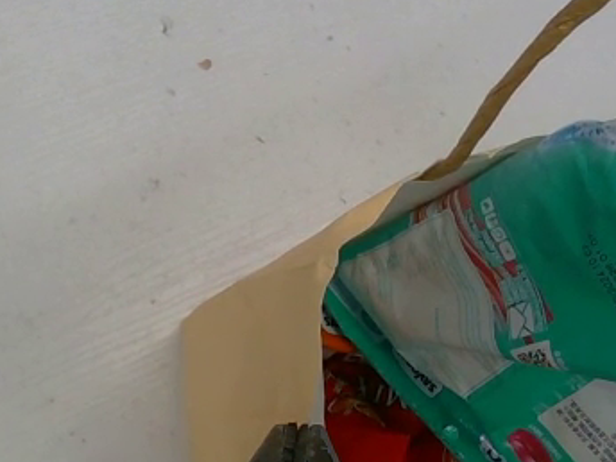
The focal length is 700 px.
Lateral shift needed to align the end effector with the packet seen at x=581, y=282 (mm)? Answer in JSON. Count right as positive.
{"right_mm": 62}

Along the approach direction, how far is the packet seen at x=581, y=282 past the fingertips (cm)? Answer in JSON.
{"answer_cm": 2.8}

